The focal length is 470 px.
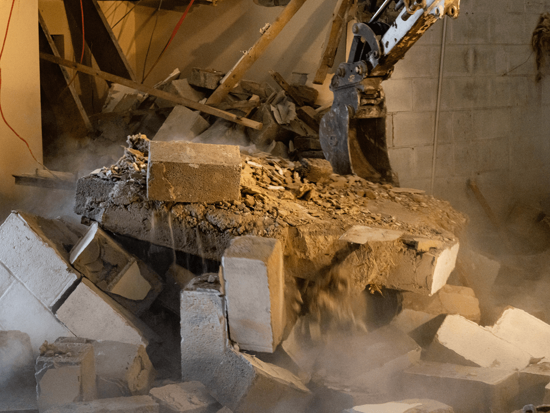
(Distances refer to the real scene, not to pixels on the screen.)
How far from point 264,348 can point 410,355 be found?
941 millimetres

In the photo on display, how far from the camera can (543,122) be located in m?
7.22

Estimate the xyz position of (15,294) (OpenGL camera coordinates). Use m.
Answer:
(-1.71, -0.58, -3.04)

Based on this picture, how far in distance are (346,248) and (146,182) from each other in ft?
4.94

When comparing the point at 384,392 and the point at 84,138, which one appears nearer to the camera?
the point at 384,392

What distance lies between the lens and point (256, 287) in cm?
251

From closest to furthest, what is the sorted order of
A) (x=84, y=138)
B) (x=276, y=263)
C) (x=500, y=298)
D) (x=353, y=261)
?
(x=276, y=263) → (x=353, y=261) → (x=500, y=298) → (x=84, y=138)

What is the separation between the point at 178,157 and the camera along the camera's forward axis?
3.15 metres

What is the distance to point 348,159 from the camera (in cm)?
453

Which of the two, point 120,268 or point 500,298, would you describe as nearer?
point 120,268

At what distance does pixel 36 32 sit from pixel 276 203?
3471mm

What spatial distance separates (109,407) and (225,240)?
1.26 meters

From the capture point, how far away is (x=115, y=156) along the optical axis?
5.68 m

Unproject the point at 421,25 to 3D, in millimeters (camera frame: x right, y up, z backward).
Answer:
(1142, 1404, -3633)

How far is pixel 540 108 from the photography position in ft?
23.4

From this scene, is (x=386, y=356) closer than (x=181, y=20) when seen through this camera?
Yes

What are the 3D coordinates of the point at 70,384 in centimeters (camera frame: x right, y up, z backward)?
(-104, -91, -236)

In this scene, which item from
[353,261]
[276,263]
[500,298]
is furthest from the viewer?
[500,298]

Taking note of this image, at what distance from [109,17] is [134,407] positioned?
6.98 meters

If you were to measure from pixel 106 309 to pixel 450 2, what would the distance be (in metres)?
3.22

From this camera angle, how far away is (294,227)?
3154 millimetres

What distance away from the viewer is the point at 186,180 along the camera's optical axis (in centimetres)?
315

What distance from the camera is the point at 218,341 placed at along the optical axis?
2.64 metres
